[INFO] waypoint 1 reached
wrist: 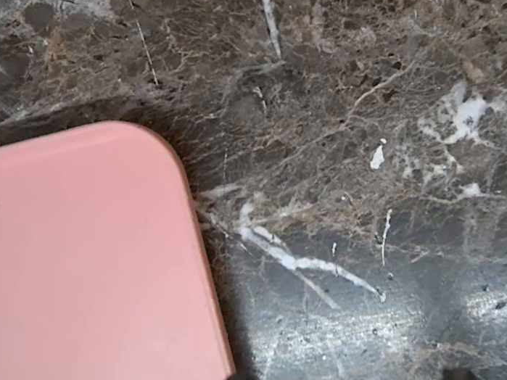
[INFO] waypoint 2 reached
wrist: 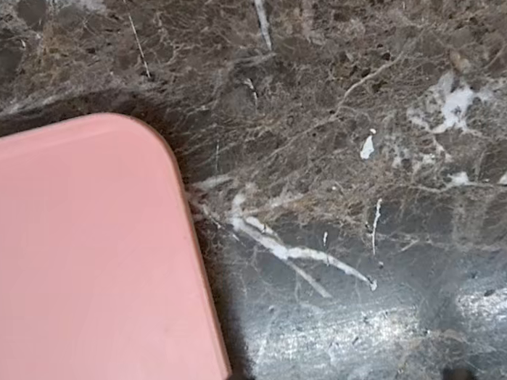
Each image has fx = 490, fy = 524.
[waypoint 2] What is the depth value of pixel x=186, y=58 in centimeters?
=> 25.3 cm
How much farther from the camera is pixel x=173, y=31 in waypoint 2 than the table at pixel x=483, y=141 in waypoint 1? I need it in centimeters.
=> 3.3 cm
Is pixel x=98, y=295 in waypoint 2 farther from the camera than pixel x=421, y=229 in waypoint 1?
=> Yes
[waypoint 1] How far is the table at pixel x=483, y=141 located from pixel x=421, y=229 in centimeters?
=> 5.1 cm
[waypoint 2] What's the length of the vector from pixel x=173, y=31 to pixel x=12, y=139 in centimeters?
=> 9.4 cm
